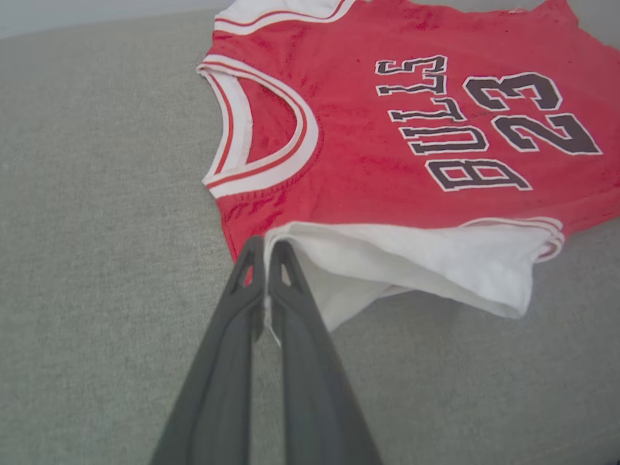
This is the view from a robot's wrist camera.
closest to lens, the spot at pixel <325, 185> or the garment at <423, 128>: the spot at pixel <325, 185>
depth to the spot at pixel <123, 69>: 27.8 centimetres
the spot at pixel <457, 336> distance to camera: 18.9 centimetres
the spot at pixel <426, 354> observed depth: 18.3 centimetres
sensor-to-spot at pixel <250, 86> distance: 26.8 centimetres
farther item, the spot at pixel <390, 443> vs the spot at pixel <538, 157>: the spot at pixel <538, 157>
